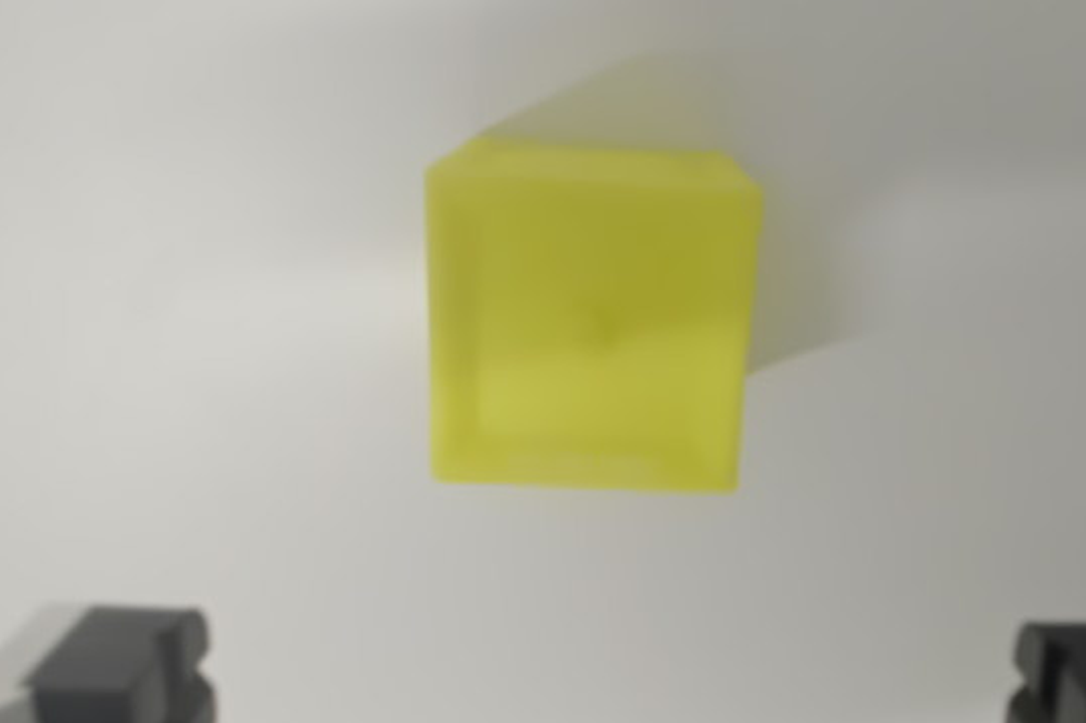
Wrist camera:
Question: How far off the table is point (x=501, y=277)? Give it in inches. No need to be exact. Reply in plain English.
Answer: It's 2 inches up.

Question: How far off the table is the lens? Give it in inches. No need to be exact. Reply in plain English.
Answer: It's 8 inches up.

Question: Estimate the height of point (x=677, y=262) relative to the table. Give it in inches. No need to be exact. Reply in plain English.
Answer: Its height is 2 inches.

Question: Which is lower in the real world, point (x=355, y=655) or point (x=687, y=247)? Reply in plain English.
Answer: Point (x=355, y=655) is lower.

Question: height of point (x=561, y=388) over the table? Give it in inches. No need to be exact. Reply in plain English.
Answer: It's 2 inches up.

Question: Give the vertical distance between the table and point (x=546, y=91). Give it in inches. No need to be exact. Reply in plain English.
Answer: It's 0 inches up.

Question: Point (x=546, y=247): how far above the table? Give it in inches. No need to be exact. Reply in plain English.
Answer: It's 2 inches up.

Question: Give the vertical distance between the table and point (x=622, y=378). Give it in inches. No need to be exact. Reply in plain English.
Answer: It's 2 inches up.

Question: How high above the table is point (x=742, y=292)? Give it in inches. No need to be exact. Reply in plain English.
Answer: It's 2 inches up.

